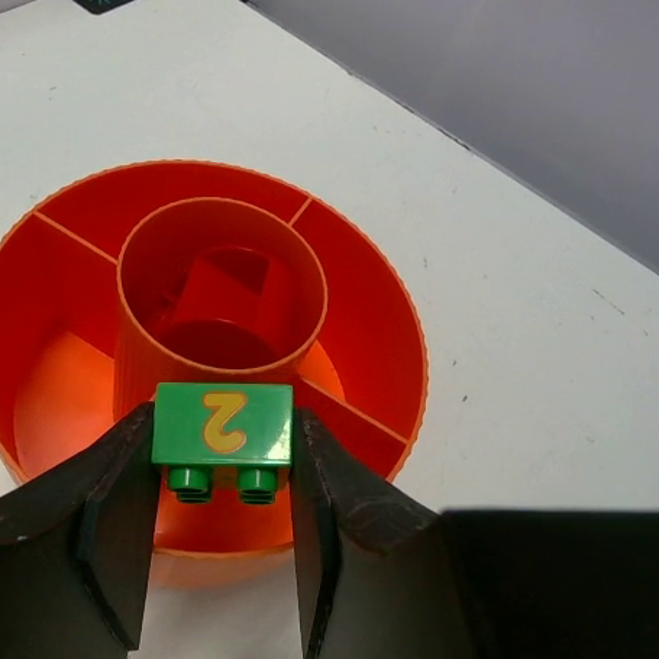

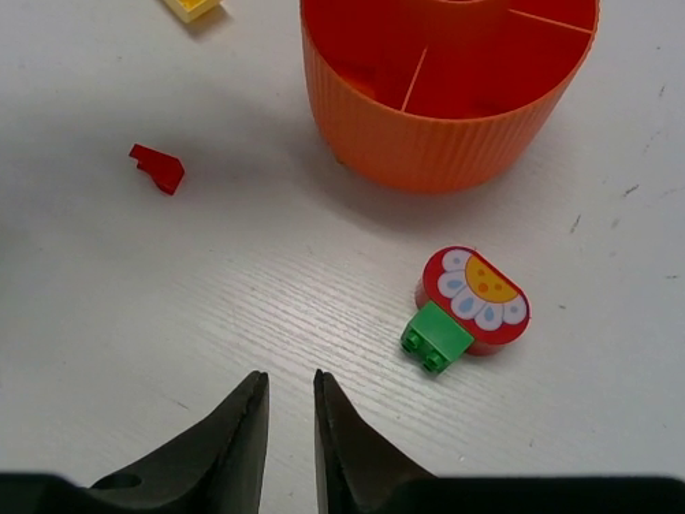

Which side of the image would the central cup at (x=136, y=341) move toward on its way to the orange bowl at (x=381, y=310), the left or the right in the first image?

Right

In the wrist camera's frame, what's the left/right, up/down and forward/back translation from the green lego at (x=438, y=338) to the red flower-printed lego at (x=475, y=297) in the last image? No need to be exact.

Right 21 millimeters, up 22 millimeters, forward 5 millimeters

